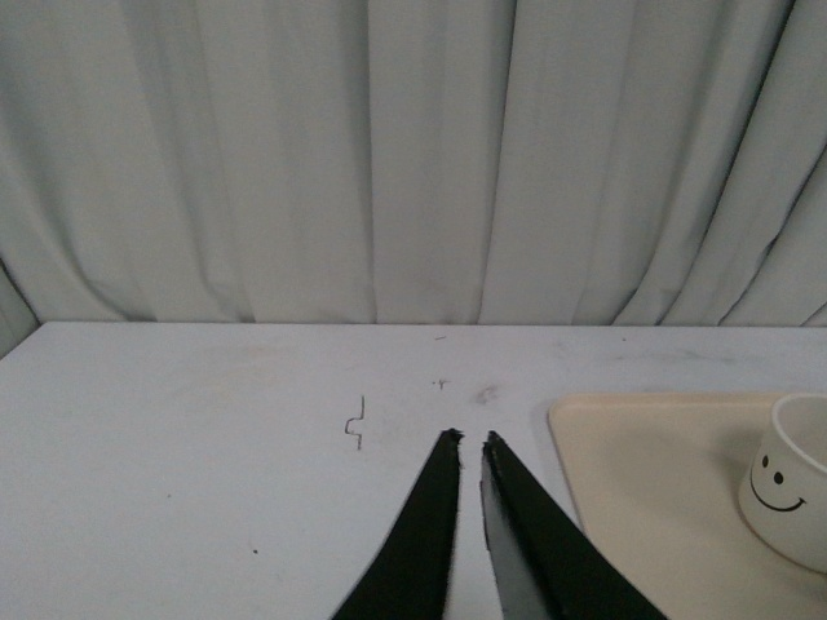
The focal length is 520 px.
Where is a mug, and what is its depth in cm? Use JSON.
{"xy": [791, 482], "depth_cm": 32.7}
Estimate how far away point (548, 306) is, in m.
0.592
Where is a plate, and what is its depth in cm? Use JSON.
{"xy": [646, 466], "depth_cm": 42.7}
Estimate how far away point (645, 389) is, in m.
0.517
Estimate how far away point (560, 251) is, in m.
0.539
